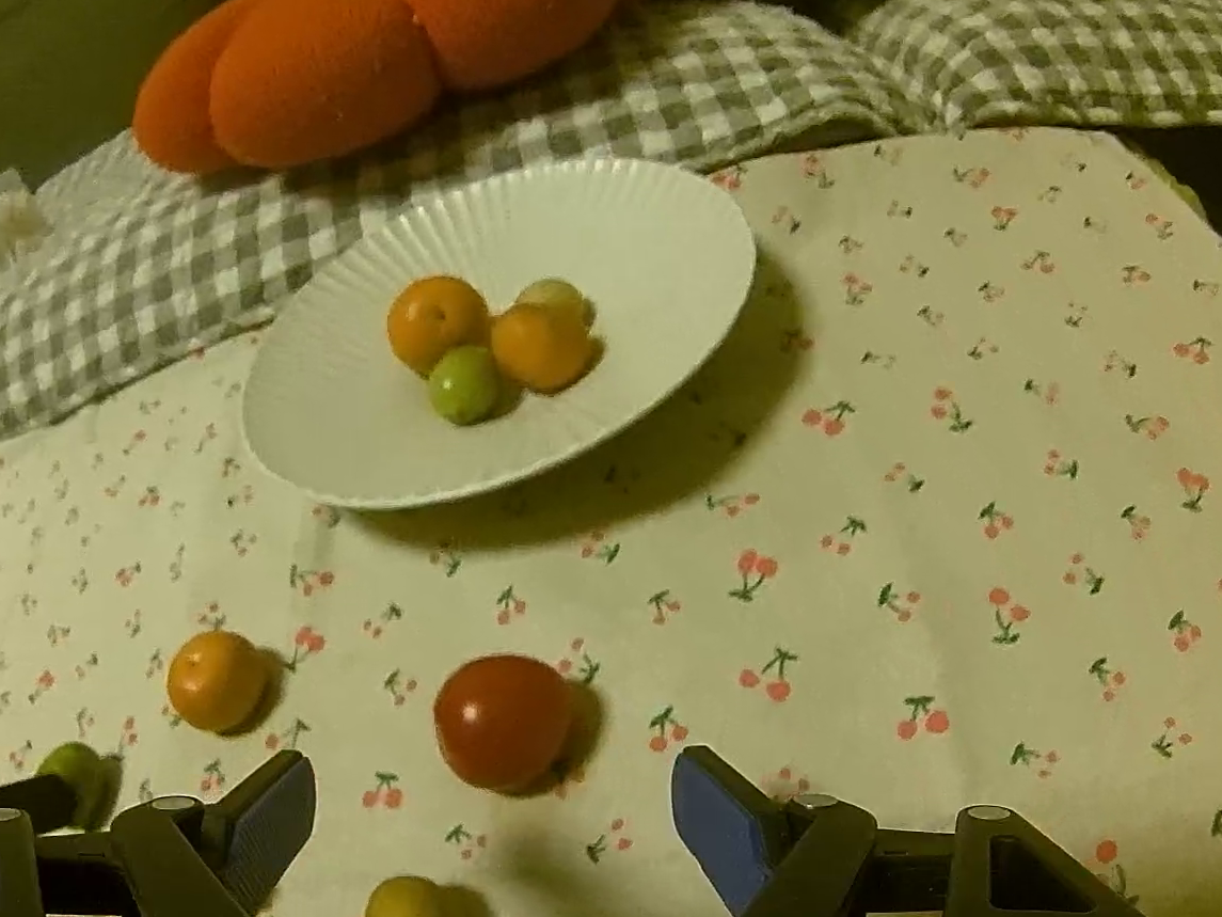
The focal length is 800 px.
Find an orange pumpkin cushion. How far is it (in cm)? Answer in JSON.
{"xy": [386, 27], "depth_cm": 33.1}
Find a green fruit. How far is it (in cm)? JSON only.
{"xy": [80, 775], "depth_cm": 26.0}
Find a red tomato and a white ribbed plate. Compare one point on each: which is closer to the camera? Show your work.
Red tomato: pixel (503, 721), depth ≈ 20.0 cm
White ribbed plate: pixel (632, 228), depth ≈ 31.6 cm
Compare the depths: 20.0 < 31.6
Closer to the camera: red tomato
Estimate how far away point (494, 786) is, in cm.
20.8
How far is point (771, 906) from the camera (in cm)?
7.1
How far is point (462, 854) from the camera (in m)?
0.210
